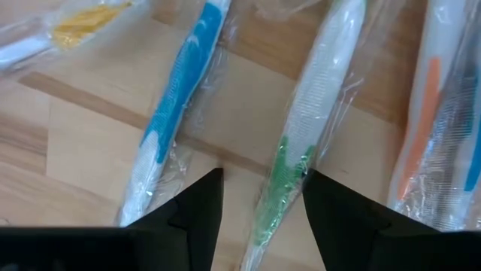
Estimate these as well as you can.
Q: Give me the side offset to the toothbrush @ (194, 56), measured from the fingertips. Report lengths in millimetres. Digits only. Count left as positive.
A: 26
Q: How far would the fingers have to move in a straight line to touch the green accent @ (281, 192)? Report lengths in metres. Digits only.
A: 0.010
